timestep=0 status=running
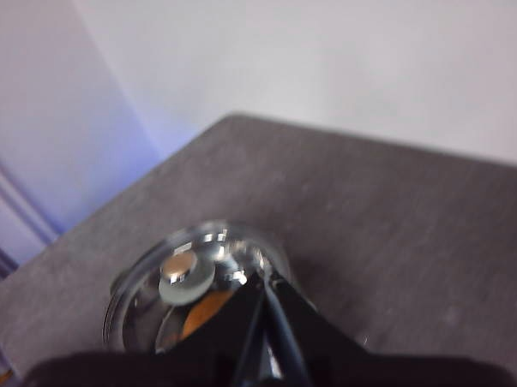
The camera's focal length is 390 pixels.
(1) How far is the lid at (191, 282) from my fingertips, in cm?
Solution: 31.9 cm
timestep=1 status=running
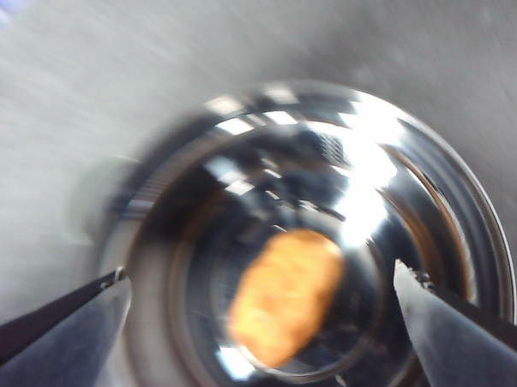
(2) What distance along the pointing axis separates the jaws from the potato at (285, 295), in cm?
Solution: 8.5 cm
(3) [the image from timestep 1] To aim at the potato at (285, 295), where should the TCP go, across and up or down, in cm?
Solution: 1.2 cm to the right; 6.6 cm down
